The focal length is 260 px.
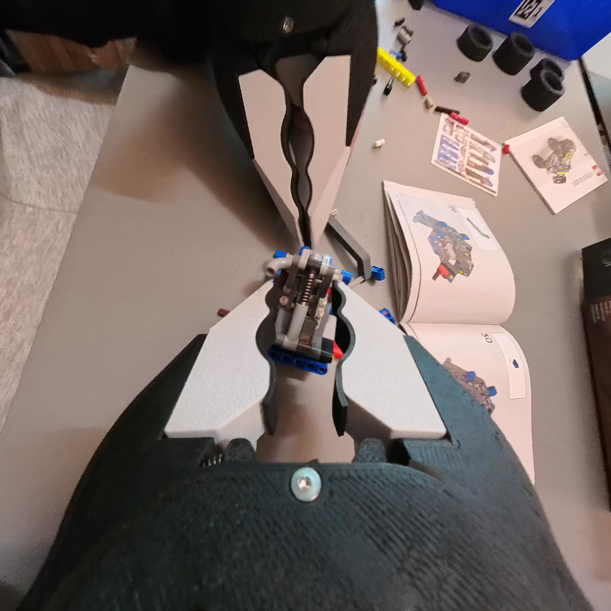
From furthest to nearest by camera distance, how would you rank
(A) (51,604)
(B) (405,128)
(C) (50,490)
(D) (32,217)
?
(B) (405,128)
(D) (32,217)
(C) (50,490)
(A) (51,604)

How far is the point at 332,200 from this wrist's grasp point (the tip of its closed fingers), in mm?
58

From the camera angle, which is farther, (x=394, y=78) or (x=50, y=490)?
(x=394, y=78)

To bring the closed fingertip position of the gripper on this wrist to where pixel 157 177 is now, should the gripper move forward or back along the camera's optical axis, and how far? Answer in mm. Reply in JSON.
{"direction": "forward", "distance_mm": 35}

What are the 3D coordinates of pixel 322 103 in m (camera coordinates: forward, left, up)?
(0.142, -0.009, 0.112)

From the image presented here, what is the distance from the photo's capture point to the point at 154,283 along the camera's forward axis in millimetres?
169

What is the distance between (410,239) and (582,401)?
0.226m

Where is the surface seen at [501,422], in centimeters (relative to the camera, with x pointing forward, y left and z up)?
(20.1, -15.3, -9.2)

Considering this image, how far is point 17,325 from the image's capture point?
0.626 feet

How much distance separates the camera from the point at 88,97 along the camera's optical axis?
0.254 m

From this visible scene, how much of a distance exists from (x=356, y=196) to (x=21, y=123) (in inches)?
12.04

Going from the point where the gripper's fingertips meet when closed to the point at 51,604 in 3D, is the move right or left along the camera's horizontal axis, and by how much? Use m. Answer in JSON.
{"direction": "left", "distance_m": 0.039}

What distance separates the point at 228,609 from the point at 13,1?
1.132ft

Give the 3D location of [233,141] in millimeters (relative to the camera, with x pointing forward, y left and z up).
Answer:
(212, 60, 135)

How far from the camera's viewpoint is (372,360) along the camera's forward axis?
0.082 meters

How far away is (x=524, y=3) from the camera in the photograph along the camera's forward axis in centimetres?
33.7

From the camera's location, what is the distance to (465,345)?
20.4 centimetres

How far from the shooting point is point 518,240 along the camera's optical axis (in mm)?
272

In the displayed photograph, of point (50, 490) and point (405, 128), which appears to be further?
point (405, 128)

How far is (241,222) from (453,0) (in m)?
0.438

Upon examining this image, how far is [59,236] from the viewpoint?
0.710 ft

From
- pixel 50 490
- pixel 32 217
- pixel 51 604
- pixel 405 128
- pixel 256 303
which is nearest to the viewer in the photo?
pixel 51 604

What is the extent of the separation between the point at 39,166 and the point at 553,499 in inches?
20.25

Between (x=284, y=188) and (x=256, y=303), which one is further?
(x=284, y=188)

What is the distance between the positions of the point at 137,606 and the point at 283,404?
13.7 cm

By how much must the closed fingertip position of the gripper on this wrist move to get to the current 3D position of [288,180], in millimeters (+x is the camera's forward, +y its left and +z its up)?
(7, 11, 64)

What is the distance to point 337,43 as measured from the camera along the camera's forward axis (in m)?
0.132
